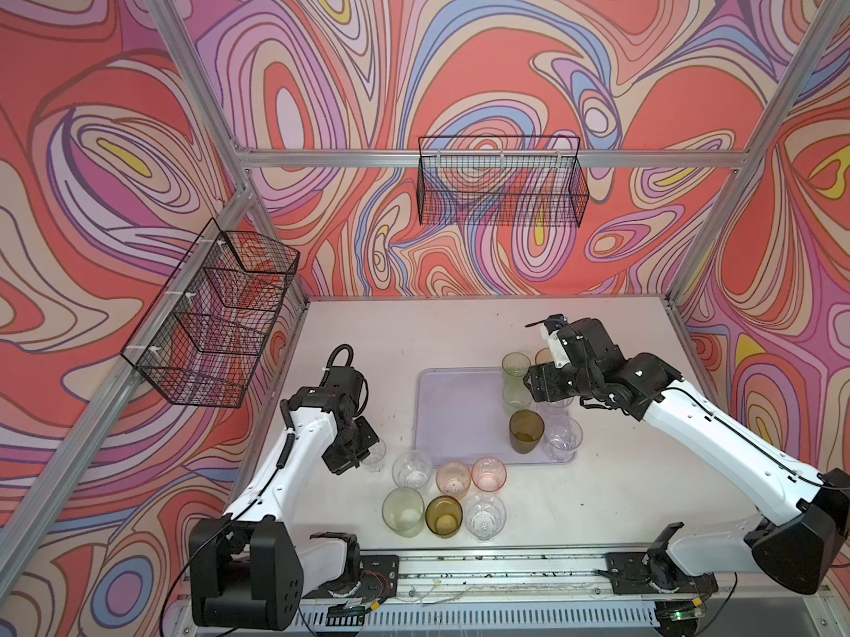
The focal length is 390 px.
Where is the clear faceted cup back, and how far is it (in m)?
(564, 438), 0.922 m
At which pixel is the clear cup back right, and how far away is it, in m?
(551, 409), 0.967 m
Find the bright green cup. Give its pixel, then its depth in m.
(517, 364), 0.979 m
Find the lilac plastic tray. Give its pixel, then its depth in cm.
(460, 414), 96.3 cm
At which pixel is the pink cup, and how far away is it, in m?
(489, 474), 0.870 m
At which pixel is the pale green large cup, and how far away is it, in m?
(402, 510), 0.832 m
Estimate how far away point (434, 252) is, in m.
1.14
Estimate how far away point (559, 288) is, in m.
1.25
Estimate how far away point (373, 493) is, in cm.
85.8
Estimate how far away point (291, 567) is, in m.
0.43
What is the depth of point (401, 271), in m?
1.19
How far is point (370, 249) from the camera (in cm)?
113.2
